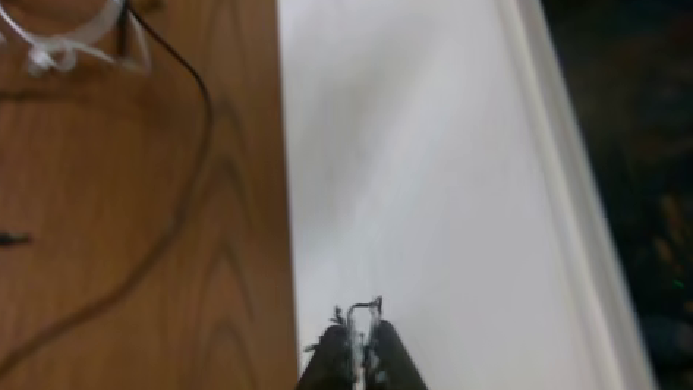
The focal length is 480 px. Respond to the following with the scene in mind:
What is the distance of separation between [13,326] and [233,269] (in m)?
0.228

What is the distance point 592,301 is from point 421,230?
6.97 inches

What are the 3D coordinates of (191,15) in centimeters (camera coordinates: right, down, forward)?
(-21.7, -25.1, 66.5)

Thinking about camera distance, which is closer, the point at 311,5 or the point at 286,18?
the point at 311,5

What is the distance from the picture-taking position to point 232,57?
0.692m

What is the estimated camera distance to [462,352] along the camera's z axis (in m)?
0.440

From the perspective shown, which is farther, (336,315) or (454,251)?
(336,315)

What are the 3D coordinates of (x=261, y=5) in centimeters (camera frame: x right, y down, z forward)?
(-13.8, -30.7, 77.2)

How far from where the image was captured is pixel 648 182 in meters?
2.131

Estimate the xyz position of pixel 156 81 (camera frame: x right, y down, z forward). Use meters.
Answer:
(-0.237, -0.141, 0.592)

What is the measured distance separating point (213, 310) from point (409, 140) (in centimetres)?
29.7

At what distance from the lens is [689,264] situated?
1.966 meters

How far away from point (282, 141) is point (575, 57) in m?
1.315

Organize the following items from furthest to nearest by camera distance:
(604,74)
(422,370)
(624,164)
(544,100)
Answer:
(624,164), (604,74), (422,370), (544,100)

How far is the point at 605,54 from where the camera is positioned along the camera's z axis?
1595mm

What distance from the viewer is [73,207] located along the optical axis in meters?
0.480

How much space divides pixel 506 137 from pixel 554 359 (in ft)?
0.656

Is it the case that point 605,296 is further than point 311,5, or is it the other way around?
point 311,5

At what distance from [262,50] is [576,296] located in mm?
568

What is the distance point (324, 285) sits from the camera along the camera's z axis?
0.595 metres

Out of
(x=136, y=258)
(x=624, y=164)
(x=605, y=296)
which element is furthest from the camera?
(x=624, y=164)

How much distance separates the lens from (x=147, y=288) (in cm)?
50.5

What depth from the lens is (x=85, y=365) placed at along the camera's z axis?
44.2cm
